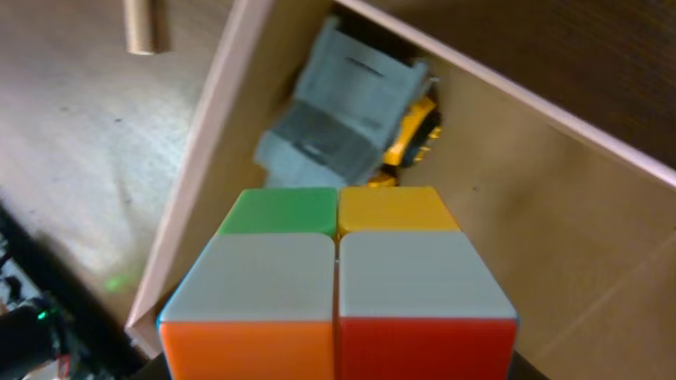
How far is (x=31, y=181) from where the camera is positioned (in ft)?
1.223

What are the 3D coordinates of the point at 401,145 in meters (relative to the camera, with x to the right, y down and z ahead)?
(0.029, -0.021, 0.170)

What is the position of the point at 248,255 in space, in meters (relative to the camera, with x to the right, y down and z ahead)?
(-0.017, 0.012, 0.068)

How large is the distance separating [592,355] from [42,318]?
45.6cm

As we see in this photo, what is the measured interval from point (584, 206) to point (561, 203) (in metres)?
0.010

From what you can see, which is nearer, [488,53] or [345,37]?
[345,37]

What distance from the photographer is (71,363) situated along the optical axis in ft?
1.185

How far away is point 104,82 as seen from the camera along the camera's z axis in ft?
0.978

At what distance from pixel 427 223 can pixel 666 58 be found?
159 mm

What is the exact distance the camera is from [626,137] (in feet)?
0.554

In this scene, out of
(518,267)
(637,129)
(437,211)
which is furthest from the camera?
(518,267)

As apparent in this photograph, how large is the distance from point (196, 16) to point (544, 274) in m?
0.271

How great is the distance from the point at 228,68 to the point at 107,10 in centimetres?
22.8

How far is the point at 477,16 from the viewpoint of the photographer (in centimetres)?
18.2

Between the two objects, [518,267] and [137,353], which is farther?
[137,353]

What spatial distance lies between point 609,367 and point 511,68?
0.162m

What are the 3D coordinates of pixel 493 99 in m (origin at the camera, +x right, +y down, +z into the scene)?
(0.079, -0.046, 0.185)

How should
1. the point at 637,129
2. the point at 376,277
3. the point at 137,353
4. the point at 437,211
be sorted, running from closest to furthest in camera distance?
the point at 376,277
the point at 437,211
the point at 637,129
the point at 137,353

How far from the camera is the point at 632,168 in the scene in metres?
0.169

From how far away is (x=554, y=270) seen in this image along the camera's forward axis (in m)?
0.191

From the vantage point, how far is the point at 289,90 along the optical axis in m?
0.168

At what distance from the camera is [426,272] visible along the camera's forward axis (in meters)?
0.063
